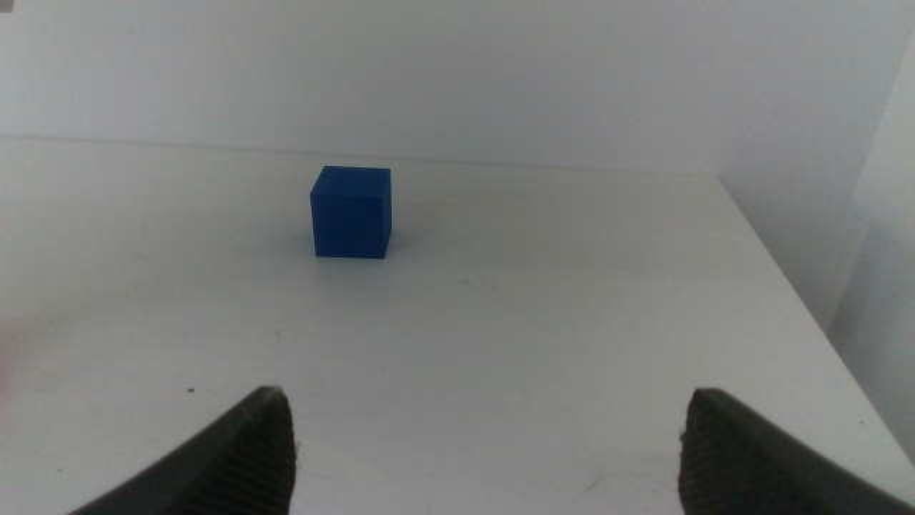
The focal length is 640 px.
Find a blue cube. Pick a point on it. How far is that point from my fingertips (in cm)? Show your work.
Where the fingertips would meet: at (487, 435), depth ~ 11.9 cm
Blue cube: at (350, 192), depth ~ 44.9 cm
Ahead = object depth - fingertip depth = 44.9 - 11.9 = 33.0 cm
Right of the fingertips ~ -7.5 cm
Down from the fingertips ~ -8.0 cm
Total distance = sqrt(ahead**2 + right**2 + down**2) = sqrt(33.0**2 + (-7.5)**2 + (-8.0)**2) = 34.8 cm
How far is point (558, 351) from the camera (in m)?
0.385
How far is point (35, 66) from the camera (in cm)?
63.2
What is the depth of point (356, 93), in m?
0.624
